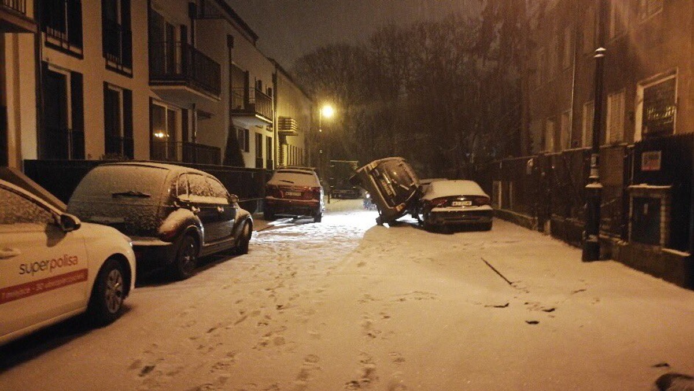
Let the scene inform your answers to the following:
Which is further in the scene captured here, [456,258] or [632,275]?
[456,258]

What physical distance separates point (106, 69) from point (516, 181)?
42.1 ft

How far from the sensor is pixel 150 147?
18453 mm

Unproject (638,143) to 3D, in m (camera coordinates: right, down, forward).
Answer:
(4.64, -0.82, 8.59)

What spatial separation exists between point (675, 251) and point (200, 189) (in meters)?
7.42

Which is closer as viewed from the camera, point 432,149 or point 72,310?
point 72,310

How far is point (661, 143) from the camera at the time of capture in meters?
7.97

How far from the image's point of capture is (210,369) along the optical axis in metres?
4.64

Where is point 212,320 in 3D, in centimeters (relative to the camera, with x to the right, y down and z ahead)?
(-153, 143, 616)

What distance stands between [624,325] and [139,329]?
17.2ft

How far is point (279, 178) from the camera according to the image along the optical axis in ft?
61.2

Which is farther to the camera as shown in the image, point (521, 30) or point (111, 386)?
point (521, 30)

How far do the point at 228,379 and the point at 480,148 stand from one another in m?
34.8

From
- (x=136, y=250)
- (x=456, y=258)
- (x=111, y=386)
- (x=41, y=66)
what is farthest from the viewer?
(x=41, y=66)

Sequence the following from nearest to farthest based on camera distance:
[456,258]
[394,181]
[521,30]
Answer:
[456,258], [394,181], [521,30]

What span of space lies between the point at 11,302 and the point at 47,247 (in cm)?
68

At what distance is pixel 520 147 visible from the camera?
2920 cm

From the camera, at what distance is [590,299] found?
709 centimetres

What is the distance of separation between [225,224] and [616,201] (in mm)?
7230

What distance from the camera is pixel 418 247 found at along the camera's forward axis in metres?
12.3

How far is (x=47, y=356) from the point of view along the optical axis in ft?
16.2

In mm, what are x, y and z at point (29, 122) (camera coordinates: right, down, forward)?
(-7271, -1674, 12359)

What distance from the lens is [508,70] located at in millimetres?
31547
